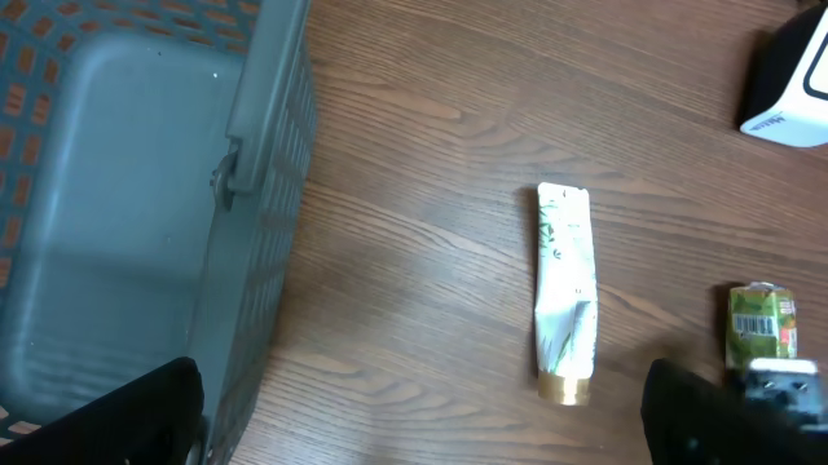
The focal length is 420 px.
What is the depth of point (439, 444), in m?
0.43
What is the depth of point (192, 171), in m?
0.41
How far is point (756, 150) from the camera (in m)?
0.46
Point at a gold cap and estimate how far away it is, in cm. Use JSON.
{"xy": [564, 389], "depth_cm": 39.1}
